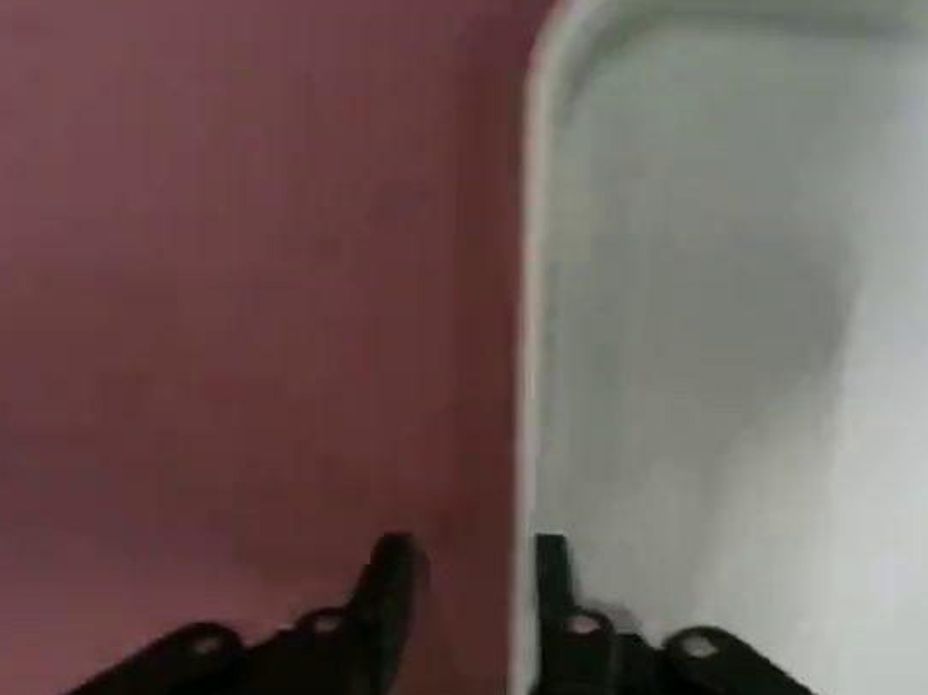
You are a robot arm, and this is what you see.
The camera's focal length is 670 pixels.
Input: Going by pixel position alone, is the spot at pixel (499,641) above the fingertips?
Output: No.
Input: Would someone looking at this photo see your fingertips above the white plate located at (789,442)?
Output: No.
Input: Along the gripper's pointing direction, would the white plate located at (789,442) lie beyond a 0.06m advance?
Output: No.
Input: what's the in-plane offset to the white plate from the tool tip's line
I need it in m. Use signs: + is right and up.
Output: [+0.08, +0.02]
